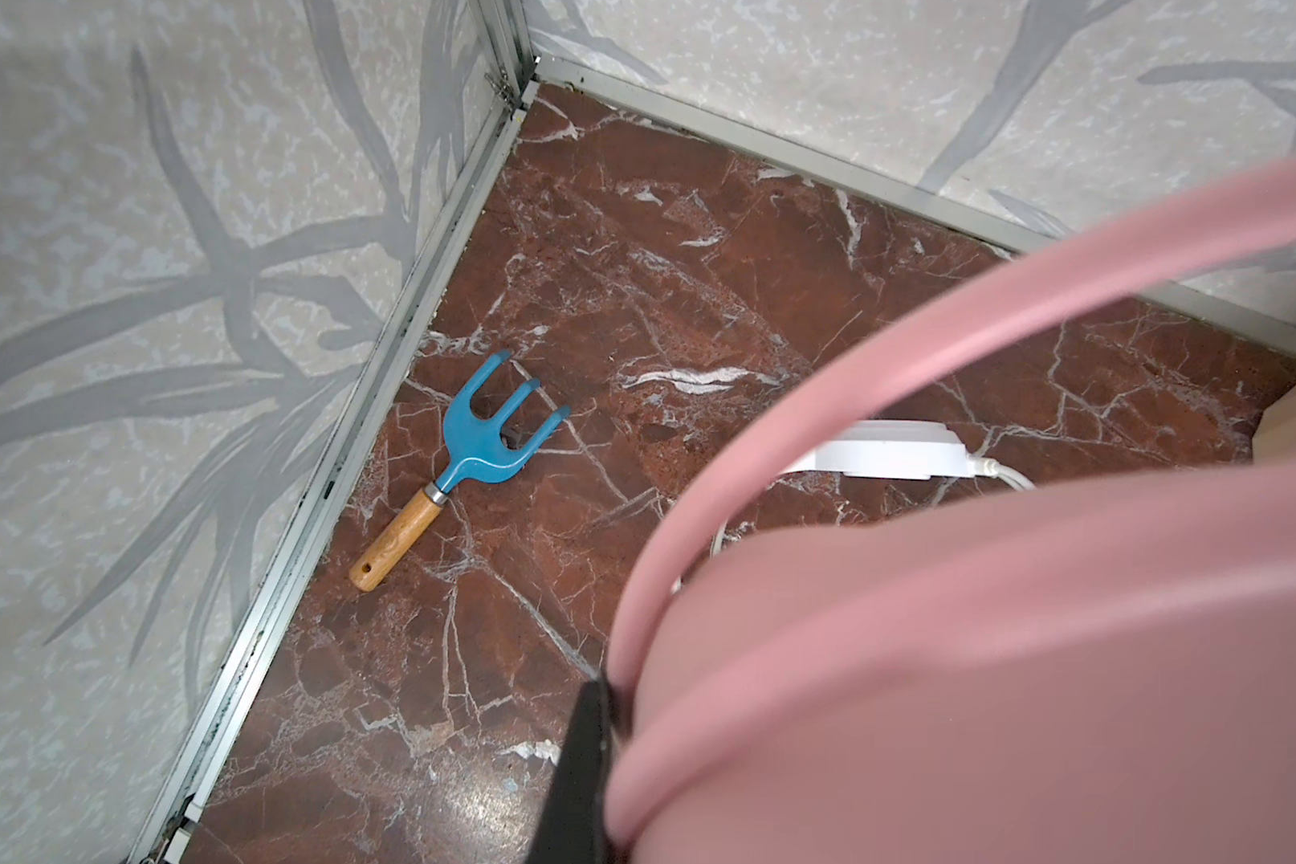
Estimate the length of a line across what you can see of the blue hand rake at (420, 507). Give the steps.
Physical size ≈ 19.1 cm
Endpoints: (354, 584), (534, 379)
Size in the image = √((534 - 354)² + (584 - 379)²) = 273 px
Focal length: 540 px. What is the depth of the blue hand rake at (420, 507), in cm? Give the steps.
Depth = focal length × physical size / size in the image = 540 × 19.1 / 273 = 37.8 cm
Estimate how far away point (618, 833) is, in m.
0.06
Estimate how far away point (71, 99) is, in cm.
23.3
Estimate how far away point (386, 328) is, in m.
0.49
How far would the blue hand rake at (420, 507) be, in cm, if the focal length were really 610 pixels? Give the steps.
Depth = focal length × physical size / size in the image = 610 × 19.1 / 273 = 42.7 cm
